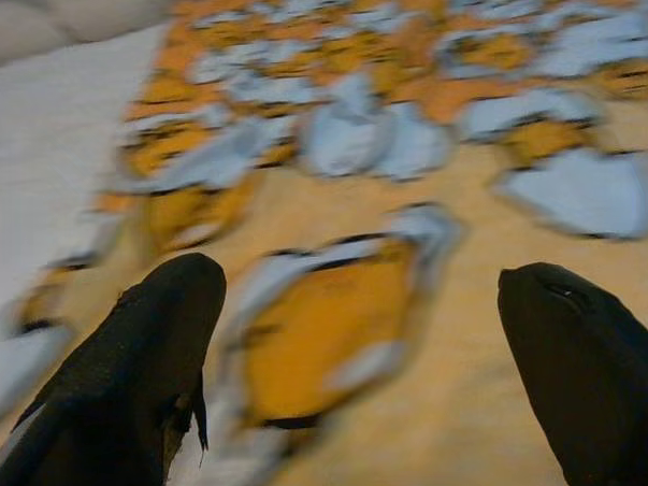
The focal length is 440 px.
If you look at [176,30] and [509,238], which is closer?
[509,238]

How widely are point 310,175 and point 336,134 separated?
80 mm

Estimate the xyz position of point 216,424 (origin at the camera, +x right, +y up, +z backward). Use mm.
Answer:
(-66, -112, -273)

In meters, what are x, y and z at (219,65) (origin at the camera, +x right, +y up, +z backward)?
(-0.185, 0.316, -0.797)

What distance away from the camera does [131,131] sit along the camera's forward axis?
0.641 meters

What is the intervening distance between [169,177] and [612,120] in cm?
45.1

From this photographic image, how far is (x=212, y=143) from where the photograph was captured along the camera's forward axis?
20.19 inches

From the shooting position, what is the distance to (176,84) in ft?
2.478

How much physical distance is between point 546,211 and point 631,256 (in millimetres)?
70

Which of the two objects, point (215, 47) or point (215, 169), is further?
point (215, 47)

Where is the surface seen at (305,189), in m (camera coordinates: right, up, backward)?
(-0.017, 0.051, -0.431)

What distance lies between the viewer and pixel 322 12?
0.947 metres

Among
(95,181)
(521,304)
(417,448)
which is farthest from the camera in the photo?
(95,181)

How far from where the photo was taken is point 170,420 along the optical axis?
0.072 m

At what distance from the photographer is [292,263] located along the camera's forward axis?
0.351m

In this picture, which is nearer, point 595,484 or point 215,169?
point 595,484

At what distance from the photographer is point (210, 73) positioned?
2.533ft

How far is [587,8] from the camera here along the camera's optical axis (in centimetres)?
71.0

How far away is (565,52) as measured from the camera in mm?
586

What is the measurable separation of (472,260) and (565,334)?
0.269 metres

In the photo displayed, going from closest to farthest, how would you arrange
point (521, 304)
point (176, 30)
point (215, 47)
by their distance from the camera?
point (521, 304), point (215, 47), point (176, 30)

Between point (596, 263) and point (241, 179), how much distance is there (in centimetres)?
32.6
